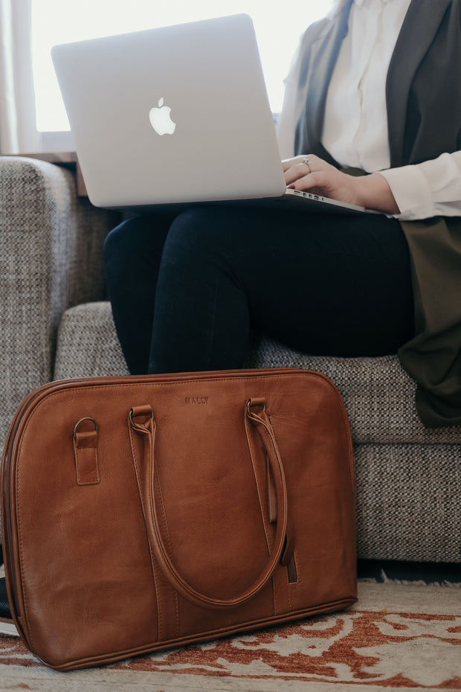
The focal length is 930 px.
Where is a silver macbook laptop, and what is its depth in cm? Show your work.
Position in the image: (175, 117)
Edge pixels: (54, 66), (362, 209)
Size in the image = √((362 - 54)² + (209 - 66)²) = 340 px
True size ≈ 51.0 cm
Depth = focal length × true size / size in the image = 930 × 51.0 / 340 = 139.5 cm
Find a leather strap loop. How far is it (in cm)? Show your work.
Position in the image: (152, 516)
Edge pixels: (146, 407), (249, 599)
Size in the image = √((249 - 146)² + (599 - 407)²) = 218 px
True size ≈ 30.4 cm
Depth = focal length × true size / size in the image = 930 × 30.4 / 218 = 129.7 cm
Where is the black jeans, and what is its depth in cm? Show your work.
Position in the image: (256, 286)
Edge pixels: (109, 291), (410, 282)
Size in the image = √((410 - 109)² + (291 - 282)²) = 301 px
True size ≈ 47.9 cm
Depth = focal length × true size / size in the image = 930 × 47.9 / 301 = 148.0 cm
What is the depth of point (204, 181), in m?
1.42
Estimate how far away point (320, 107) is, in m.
1.84
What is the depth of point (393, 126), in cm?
168.2
